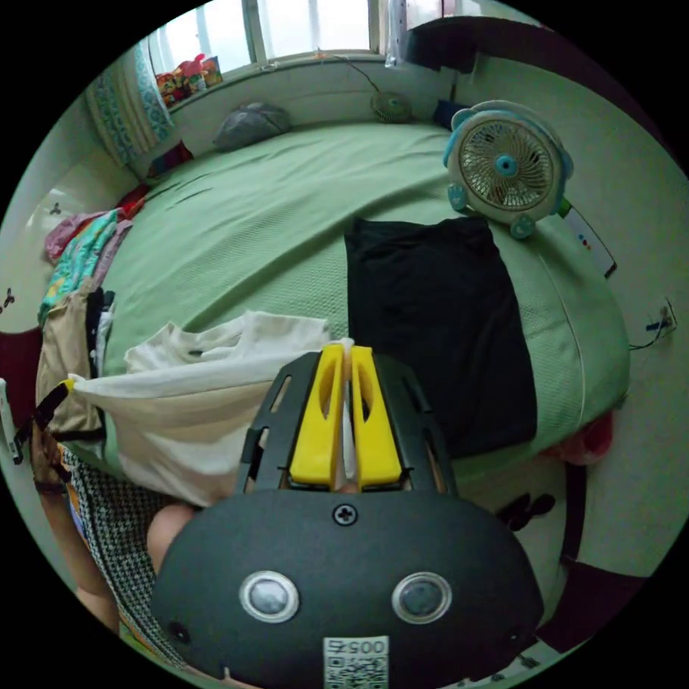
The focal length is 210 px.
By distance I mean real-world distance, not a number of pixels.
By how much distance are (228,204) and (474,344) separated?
0.76 meters

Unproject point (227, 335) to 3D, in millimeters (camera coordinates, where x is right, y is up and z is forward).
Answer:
(-209, 17, 343)

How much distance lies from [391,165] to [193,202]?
74.5 cm

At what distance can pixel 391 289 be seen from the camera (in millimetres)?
333

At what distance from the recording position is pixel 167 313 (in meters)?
0.38

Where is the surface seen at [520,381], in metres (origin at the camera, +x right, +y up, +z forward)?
(0.294, -0.058, 0.275)

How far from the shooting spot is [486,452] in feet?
0.86

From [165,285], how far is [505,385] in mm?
760

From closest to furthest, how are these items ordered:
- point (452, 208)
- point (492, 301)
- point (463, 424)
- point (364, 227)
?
point (463, 424), point (492, 301), point (364, 227), point (452, 208)

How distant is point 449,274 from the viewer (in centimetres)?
34.1

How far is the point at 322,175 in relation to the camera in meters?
0.54

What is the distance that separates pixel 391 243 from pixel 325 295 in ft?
0.52

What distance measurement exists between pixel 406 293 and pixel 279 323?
21.2cm

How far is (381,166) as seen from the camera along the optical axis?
55.4cm

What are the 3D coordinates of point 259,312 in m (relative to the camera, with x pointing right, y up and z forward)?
(-0.146, 0.056, 0.345)

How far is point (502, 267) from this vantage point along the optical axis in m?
0.33

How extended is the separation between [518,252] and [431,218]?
0.746 feet

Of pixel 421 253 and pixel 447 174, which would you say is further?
pixel 447 174

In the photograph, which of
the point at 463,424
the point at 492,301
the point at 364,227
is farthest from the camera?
the point at 364,227

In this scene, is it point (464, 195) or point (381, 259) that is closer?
point (381, 259)

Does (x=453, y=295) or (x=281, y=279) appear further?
(x=281, y=279)

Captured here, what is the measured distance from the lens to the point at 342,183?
0.50m

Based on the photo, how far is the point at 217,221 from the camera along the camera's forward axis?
489 mm
